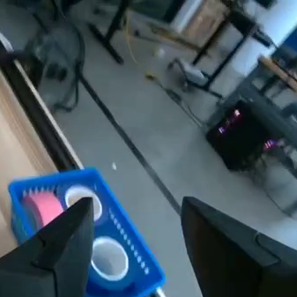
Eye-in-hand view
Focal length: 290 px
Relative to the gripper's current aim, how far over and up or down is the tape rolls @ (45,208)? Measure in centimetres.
Move the gripper 7.6 centimeters to the left and 8.3 centimeters down.
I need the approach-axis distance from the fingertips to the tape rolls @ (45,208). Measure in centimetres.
Roughly 14.1 centimeters.
